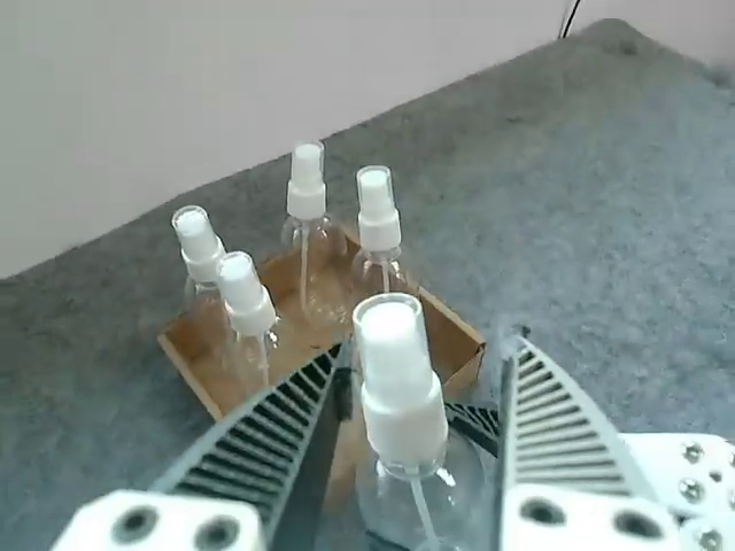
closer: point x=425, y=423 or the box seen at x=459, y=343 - point x=425, y=423
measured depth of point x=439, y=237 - 17in
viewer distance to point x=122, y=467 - 13in
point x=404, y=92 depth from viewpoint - 22in
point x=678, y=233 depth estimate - 17in
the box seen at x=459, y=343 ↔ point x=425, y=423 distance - 8in
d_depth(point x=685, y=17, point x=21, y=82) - 14in
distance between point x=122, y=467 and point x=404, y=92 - 17in
